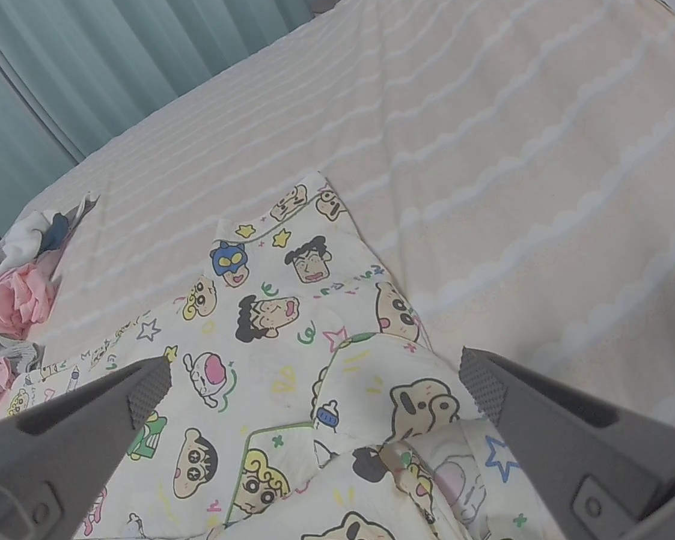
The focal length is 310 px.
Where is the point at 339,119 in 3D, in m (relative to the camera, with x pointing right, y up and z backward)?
(0.006, 0.218, -0.420)

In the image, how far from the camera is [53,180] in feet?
3.949

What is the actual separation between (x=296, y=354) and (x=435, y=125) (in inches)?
11.31

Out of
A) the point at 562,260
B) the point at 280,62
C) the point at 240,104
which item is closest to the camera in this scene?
the point at 562,260

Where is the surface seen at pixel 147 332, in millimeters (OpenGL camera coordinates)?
(-198, -74, -298)

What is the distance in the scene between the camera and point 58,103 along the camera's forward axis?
3.175 ft

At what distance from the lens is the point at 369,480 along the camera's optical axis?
15.9cm

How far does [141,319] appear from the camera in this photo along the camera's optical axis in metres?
0.309

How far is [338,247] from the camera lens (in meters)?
0.277

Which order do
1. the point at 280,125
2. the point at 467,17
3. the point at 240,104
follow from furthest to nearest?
the point at 240,104
the point at 280,125
the point at 467,17

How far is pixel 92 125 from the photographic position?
111.2 centimetres

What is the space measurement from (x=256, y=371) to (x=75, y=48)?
5.214 ft

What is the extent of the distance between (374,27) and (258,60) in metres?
0.517

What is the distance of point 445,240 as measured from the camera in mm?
259

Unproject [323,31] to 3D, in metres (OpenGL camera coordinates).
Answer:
(-0.027, 0.622, -0.666)

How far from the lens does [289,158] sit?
41.5cm

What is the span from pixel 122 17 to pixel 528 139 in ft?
5.043

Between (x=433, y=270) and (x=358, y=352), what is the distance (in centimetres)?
9.3

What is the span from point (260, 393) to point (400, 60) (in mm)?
487

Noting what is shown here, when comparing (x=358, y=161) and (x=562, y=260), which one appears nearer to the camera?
(x=562, y=260)

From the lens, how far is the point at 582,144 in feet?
0.748

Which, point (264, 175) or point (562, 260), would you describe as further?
point (264, 175)

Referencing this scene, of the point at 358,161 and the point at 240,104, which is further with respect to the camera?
the point at 240,104
